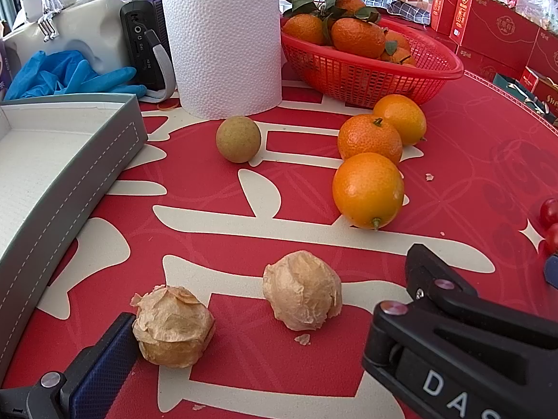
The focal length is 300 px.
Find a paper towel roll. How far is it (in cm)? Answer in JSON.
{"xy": [221, 22], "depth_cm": 14.0}
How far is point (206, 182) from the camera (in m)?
0.16
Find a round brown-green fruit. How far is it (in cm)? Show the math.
Position in the image: (238, 137)
Endpoints: (238, 116), (238, 163)
Apparent span = 163 - 116 = 47 px
Physical span: about 2.6 cm
Depth = focal length * physical span / apparent span = 300 * 2.6 / 47 = 16.6 cm
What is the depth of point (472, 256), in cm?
13.2
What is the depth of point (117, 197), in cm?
15.5
